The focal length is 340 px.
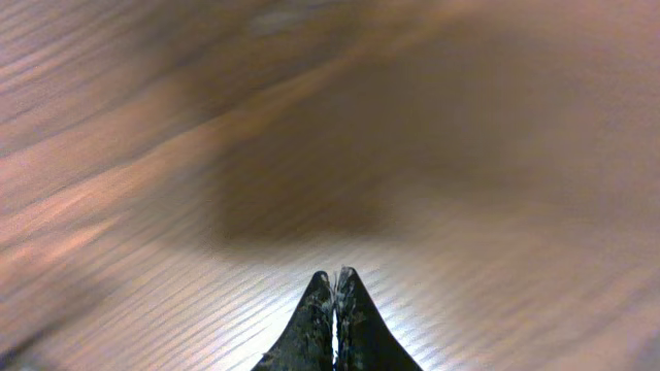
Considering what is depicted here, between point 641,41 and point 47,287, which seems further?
point 641,41

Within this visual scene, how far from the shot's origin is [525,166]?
0.540 feet

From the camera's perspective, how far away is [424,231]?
0.160 m

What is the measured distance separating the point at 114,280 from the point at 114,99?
8.5 cm

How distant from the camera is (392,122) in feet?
0.536

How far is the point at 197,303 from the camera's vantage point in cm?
15.2

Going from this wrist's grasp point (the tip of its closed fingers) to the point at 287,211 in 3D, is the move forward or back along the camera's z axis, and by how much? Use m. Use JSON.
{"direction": "forward", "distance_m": 0.063}

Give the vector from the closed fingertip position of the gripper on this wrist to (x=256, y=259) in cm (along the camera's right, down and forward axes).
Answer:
(-3.3, 0.0, 6.0)

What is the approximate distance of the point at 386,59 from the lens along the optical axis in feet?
0.544

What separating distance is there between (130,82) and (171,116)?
0.026m

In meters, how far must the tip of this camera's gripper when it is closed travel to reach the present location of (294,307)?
0.065

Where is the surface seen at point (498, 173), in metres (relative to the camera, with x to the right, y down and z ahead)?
(0.084, -0.005, 0.164)

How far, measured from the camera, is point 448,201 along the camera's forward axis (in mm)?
161

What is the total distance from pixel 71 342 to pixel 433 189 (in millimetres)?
180

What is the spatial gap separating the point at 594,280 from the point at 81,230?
0.803ft

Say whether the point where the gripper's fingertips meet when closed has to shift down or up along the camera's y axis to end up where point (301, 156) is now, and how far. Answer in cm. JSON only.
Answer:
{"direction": "up", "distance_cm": 4.8}

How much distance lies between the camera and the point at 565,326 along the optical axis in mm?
159

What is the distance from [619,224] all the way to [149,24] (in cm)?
25.2

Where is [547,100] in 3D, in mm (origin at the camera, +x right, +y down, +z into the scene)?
(111, -42, 168)

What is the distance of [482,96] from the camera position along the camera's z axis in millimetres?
166

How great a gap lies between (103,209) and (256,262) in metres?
0.075

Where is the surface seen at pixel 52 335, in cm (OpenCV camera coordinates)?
(-12.3, 6.8, 14.8)

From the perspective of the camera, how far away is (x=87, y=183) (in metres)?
0.154
